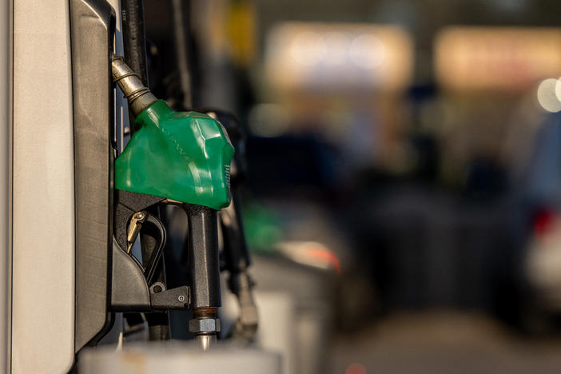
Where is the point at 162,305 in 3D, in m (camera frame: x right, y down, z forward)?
(-0.21, 0.21, 3.44)

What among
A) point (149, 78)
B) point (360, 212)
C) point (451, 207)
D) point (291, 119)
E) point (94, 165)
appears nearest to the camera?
point (94, 165)

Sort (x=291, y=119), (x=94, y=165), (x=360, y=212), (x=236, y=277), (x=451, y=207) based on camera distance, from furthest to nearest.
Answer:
(x=291, y=119)
(x=451, y=207)
(x=360, y=212)
(x=236, y=277)
(x=94, y=165)

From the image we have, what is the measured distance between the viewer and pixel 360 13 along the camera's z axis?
40.2 metres

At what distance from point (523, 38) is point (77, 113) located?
36124mm

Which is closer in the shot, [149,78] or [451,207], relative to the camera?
[149,78]

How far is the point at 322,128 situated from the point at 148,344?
35.5 metres

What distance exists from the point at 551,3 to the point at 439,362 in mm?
25861

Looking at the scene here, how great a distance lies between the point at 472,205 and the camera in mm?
24374

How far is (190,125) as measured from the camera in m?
3.23

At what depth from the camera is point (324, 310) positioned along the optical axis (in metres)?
9.86

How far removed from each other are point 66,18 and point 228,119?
1.35 metres

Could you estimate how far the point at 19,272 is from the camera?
3.37m

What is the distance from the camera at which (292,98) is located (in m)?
38.7

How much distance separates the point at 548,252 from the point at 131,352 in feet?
40.6

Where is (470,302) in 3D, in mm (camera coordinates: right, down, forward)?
(2038, 1240, 20519)

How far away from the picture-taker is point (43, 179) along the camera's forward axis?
3375mm

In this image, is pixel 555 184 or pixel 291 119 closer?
pixel 555 184

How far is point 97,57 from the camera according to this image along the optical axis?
11.1 feet

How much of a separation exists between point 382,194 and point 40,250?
82.5 ft

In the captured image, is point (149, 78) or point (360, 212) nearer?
point (149, 78)

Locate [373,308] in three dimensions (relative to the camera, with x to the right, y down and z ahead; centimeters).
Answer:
(89, 116, 1818)

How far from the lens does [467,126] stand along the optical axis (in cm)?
4048
